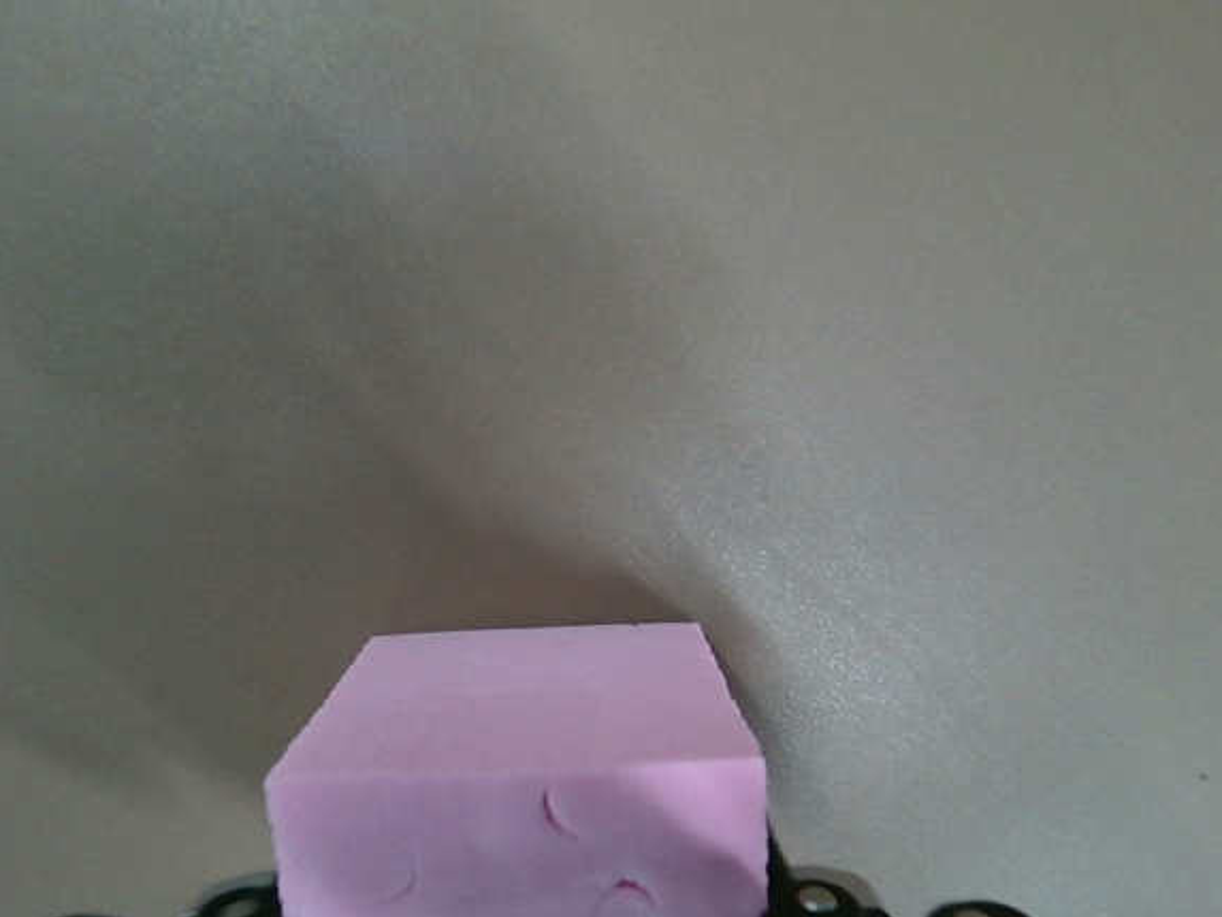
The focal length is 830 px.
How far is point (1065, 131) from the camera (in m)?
0.147
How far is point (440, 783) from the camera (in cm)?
10.0
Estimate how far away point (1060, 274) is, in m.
0.151
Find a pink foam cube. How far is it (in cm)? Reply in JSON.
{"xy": [517, 815], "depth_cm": 10.1}
